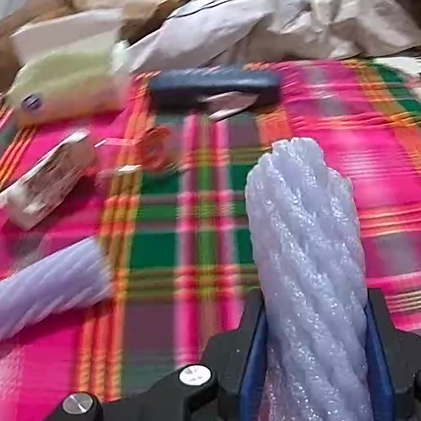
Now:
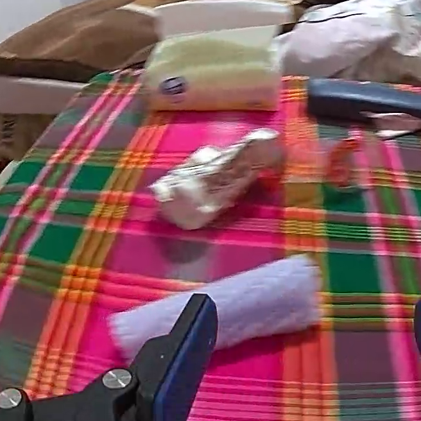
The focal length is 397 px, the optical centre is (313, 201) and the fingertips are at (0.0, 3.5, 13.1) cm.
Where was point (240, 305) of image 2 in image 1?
[36, 288]
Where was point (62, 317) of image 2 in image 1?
out of view
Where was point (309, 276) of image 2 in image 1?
[95, 258]
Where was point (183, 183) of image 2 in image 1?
[13, 190]
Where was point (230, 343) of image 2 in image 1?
[36, 319]
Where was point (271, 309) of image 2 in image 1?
[63, 288]
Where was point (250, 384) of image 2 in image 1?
[55, 353]
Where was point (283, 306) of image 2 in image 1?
[74, 285]
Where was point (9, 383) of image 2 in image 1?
out of view
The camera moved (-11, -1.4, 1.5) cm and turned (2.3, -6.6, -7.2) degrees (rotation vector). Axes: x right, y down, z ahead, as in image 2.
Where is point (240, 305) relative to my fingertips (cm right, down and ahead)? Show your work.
Match in image 1: (36, 288)
Lens distortion: too large to triangulate
Estimated depth ≈ 19.3 cm
Right of the camera ≈ -3.7 cm
Down from the camera ≈ 5.2 cm
From the fingertips = (right, down, depth) - fingertips = (-3.7, 5.2, 19.3) - (0.0, 3.5, 13.1) = (-3.7, 1.7, 6.2) cm
Would the fingertips close on that exact spot? no
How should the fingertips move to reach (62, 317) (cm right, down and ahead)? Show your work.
Match in image 1: out of view, so can't triangulate
Estimated depth ≈ 19.5 cm
Right of the camera ≈ -15.0 cm
Down from the camera ≈ 6.9 cm
From the fingertips = (right, down, depth) - fingertips = (-15.0, 6.9, 19.5) - (0.0, 3.5, 13.1) = (-15.0, 3.4, 6.4) cm
Would the fingertips close on that exact spot? no
